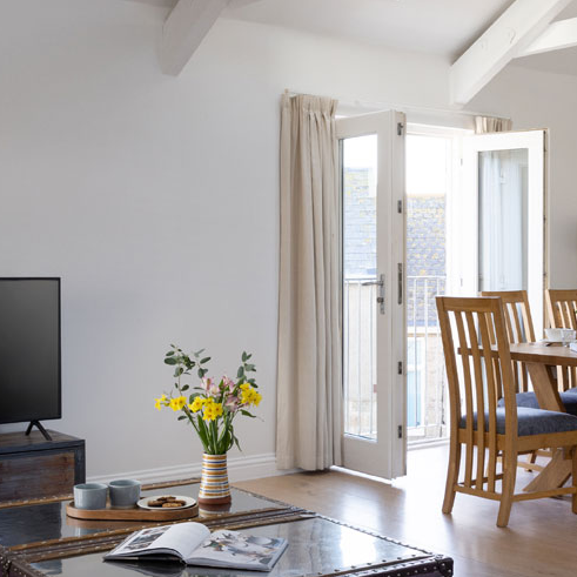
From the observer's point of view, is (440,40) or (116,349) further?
(440,40)

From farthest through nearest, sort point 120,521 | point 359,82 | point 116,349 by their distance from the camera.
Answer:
point 359,82, point 116,349, point 120,521

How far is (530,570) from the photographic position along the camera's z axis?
153 inches

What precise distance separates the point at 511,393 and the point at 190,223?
1967 millimetres

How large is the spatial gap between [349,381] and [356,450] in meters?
0.42

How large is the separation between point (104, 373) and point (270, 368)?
1.09m

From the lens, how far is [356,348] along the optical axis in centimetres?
589

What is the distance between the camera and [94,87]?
504 centimetres

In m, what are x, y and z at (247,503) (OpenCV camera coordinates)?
(-0.13, 0.67, 3.05)

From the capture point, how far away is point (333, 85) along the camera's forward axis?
6059mm

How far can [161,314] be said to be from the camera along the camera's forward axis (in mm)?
5291

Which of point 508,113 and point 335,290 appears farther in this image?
point 508,113

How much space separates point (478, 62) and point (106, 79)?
2.65 metres

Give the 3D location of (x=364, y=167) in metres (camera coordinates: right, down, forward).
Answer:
(0.44, -0.70, 5.76)

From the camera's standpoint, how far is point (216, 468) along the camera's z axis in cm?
300

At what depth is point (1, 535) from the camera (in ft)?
8.51

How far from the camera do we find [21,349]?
454 cm

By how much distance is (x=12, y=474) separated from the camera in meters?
4.28

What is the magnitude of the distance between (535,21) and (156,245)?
277 cm

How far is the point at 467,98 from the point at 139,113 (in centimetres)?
247

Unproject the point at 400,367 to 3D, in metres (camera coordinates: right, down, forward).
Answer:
(0.63, 0.45, 5.61)

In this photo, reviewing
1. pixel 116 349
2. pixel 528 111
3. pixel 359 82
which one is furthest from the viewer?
pixel 528 111

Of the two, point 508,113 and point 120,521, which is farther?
point 508,113
